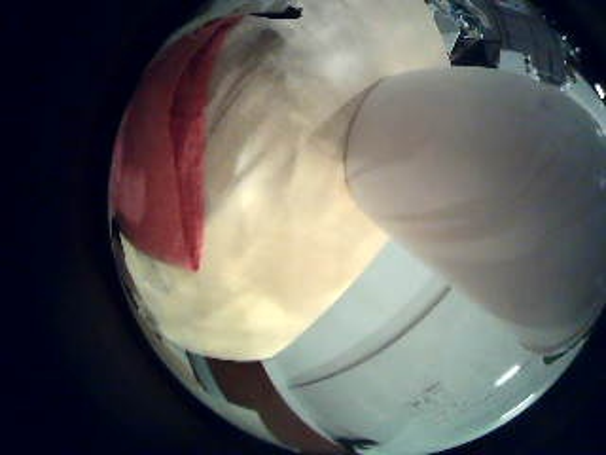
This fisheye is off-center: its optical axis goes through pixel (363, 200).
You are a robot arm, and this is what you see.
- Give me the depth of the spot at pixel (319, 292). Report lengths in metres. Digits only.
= 0.179
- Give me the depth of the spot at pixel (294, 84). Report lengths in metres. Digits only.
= 0.063
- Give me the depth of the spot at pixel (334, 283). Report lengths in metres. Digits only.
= 0.190
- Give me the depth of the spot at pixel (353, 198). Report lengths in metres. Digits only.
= 0.127
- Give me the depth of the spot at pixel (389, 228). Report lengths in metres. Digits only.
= 0.094
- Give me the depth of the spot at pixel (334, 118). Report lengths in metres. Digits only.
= 0.089
